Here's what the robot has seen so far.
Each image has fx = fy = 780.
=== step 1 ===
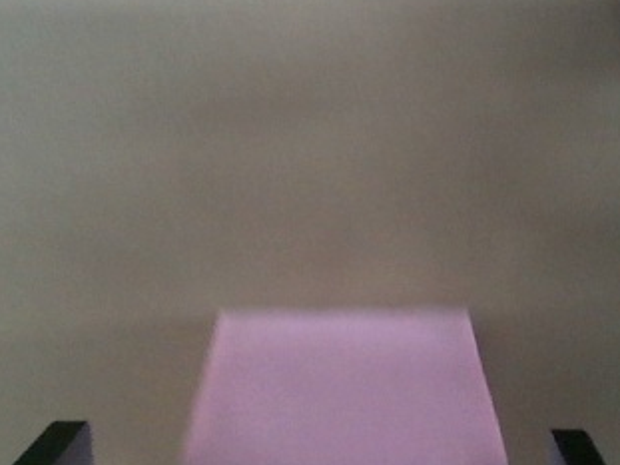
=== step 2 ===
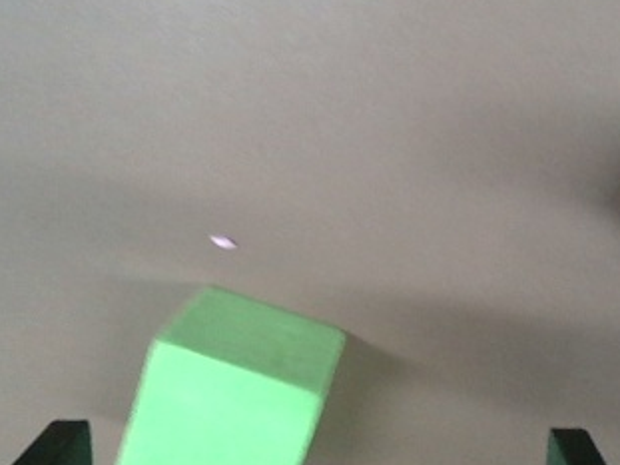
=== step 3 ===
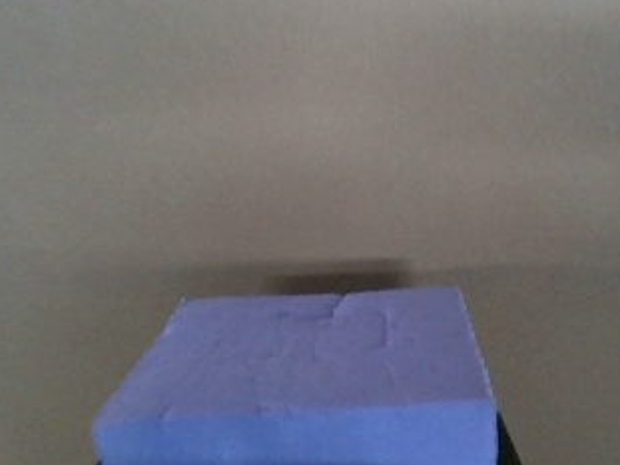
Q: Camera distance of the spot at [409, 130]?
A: about 0.182 m
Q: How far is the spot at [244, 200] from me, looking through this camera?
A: about 0.191 m
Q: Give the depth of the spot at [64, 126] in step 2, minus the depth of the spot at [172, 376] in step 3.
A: 0.177 m
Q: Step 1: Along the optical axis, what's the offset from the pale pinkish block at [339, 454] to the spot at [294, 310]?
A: about 0.053 m
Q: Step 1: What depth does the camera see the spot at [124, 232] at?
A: about 0.192 m
